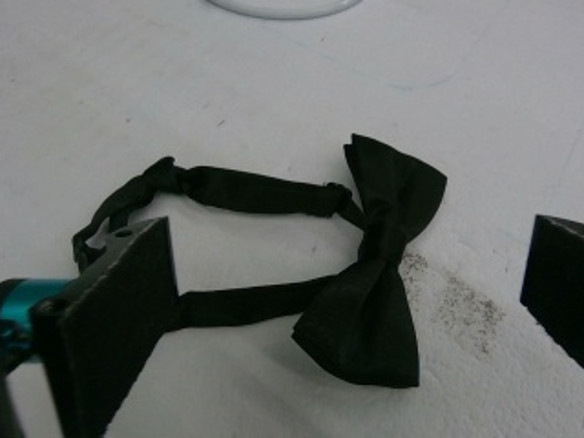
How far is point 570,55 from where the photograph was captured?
9.25 inches

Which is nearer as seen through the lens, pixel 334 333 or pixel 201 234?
pixel 334 333

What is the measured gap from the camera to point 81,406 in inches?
2.40

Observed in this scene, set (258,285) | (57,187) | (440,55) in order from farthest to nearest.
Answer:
(440,55) > (57,187) > (258,285)

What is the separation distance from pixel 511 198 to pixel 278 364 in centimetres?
12.7

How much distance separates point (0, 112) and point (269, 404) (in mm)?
185

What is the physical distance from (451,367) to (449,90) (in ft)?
0.486

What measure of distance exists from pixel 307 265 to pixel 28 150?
0.137 metres

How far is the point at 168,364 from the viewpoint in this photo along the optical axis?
13.5 cm

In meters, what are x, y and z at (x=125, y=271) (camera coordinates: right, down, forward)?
(-0.031, 0.010, 0.075)

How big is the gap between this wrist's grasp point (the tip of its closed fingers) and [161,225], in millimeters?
47

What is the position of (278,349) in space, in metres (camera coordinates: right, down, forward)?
(-0.005, 0.046, 0.139)

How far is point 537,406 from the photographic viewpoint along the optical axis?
13.1 centimetres

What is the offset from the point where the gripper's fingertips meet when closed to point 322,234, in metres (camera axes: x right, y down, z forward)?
(0.000, 0.000, 0.052)

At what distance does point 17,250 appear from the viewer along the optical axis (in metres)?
0.156

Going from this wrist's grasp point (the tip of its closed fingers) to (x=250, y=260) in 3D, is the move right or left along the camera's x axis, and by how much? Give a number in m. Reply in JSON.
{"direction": "left", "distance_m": 0.029}

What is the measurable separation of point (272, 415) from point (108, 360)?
7.6 centimetres

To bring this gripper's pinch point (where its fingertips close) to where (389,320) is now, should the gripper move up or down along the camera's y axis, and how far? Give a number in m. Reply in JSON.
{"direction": "down", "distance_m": 0.028}

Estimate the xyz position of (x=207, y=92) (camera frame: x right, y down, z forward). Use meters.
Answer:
(-0.044, -0.066, 0.207)

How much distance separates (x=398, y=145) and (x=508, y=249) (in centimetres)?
6.8

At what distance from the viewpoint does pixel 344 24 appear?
24.3 cm

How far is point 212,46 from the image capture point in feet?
0.744

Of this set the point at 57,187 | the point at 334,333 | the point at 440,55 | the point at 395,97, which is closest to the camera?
the point at 334,333

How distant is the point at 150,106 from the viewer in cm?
19.9

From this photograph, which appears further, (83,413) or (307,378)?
(307,378)

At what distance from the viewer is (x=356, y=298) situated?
5.08 inches
